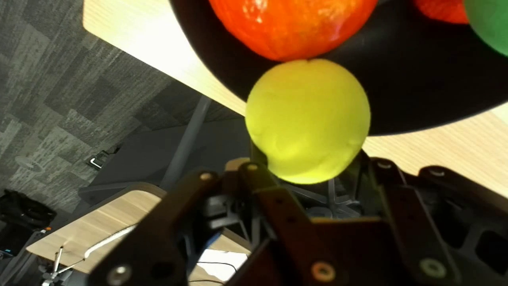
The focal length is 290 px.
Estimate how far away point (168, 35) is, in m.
0.224
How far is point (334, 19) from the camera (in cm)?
12.6
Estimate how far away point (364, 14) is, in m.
0.130
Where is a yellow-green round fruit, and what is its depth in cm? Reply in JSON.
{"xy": [307, 112], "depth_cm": 13.5}
